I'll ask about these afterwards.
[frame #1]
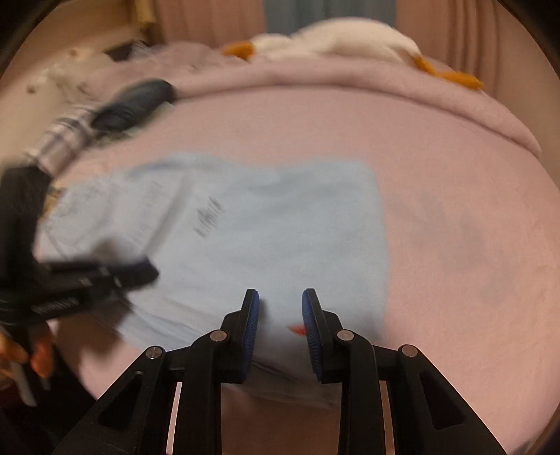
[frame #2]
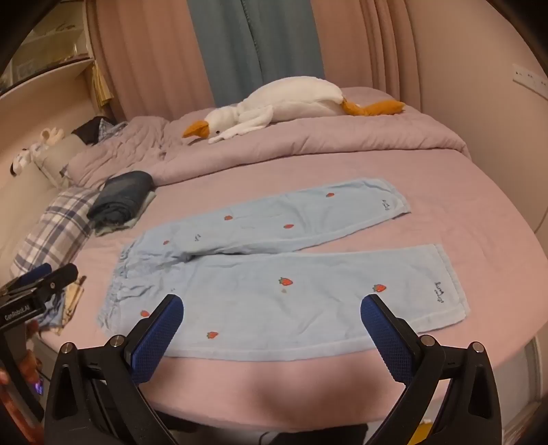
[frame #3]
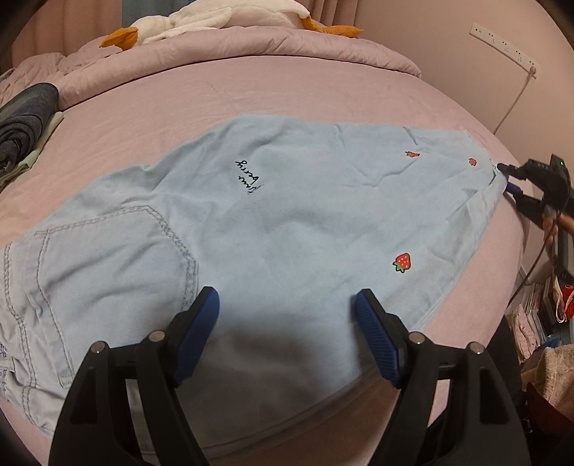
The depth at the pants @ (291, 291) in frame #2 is 0.315 m.
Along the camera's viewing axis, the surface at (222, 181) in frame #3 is 0.160 m out.
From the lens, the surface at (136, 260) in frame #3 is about 0.115 m away.
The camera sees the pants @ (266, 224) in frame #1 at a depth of 0.173 m.
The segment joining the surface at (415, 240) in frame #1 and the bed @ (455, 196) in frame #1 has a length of 0.106 m.
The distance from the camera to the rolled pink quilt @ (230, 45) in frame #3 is 0.382 m.
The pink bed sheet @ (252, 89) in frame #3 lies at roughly 0.286 m from the camera.
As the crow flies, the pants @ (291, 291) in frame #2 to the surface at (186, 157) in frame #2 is 0.623 m.
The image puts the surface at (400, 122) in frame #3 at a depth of 0.286 m.
